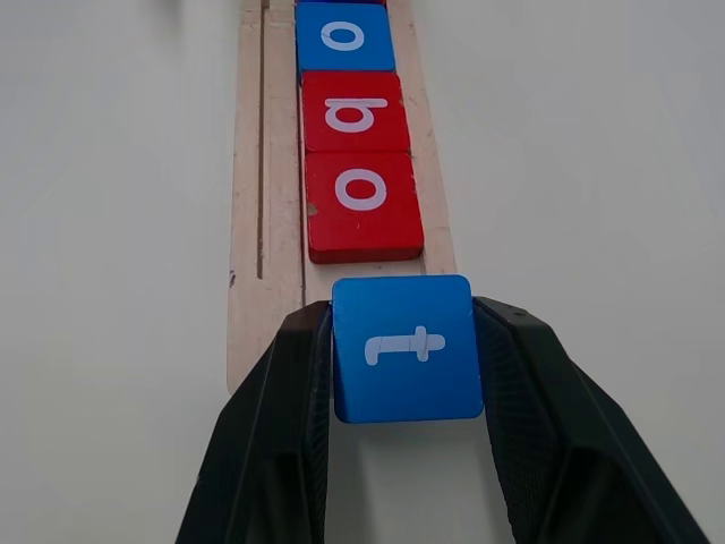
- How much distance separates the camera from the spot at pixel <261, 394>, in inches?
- 2.7 in.
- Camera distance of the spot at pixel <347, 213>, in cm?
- 11.4 cm.
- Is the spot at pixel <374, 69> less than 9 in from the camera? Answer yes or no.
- Yes.
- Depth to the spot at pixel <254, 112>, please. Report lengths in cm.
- 13.0 cm.
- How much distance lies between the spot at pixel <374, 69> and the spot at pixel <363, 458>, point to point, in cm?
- 10.8 cm.
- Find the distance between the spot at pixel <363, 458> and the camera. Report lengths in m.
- 0.104 m.
